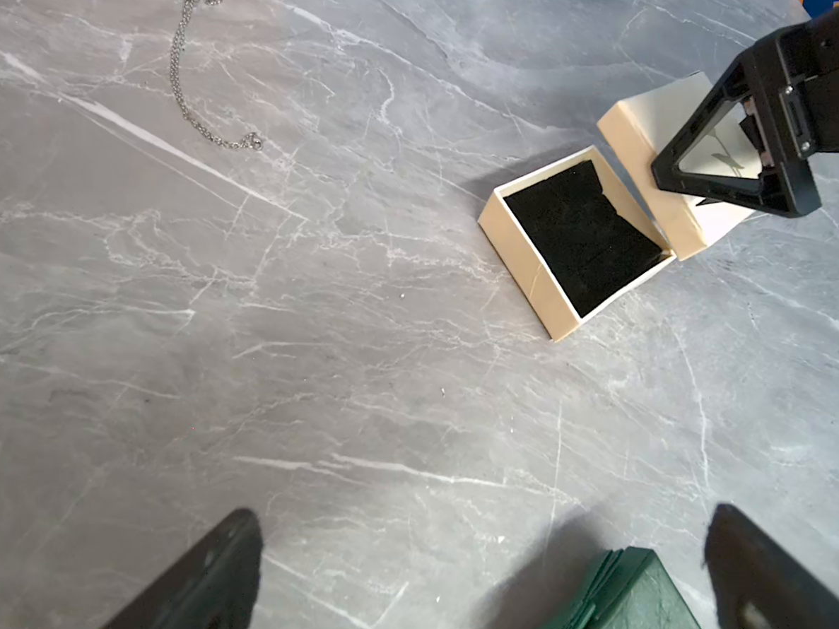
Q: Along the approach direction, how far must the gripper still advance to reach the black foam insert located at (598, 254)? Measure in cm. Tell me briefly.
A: 18.9 cm forward.
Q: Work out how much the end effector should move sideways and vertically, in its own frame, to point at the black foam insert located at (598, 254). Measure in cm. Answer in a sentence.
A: Shift 6.5 cm to the right and 3.5 cm down.
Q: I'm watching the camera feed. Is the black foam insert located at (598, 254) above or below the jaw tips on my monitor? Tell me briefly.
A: In the photo, the black foam insert located at (598, 254) is above the jaw tips.
